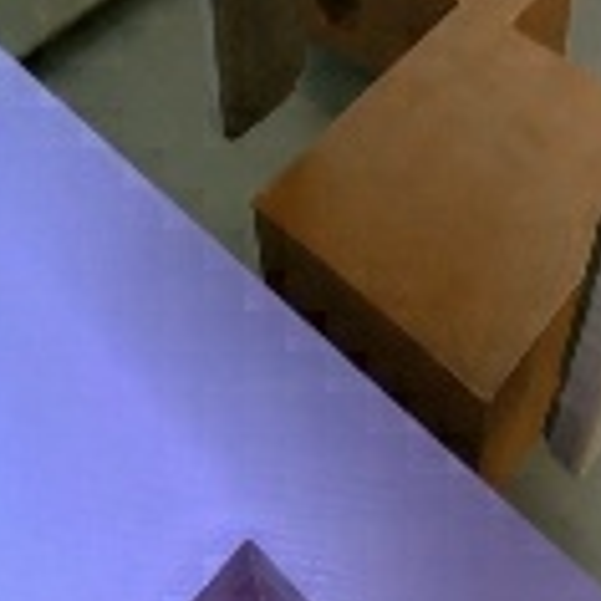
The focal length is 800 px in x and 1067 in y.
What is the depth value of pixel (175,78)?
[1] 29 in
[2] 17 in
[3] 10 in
3
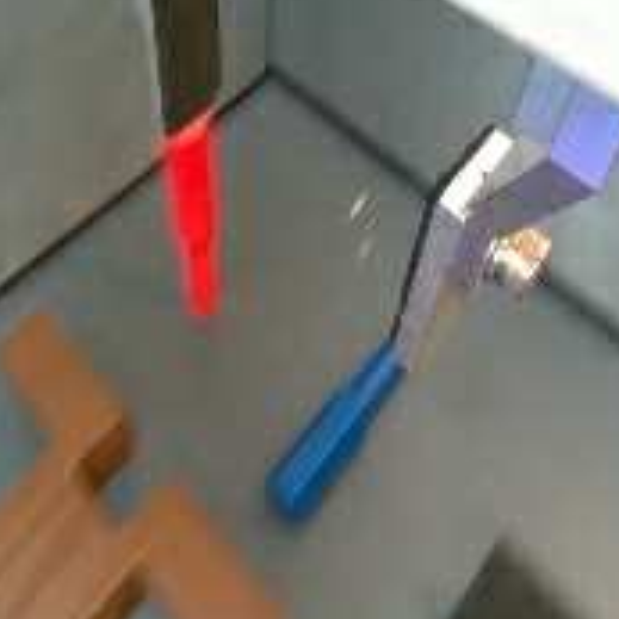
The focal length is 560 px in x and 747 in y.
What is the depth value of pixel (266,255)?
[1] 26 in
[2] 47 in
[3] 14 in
3
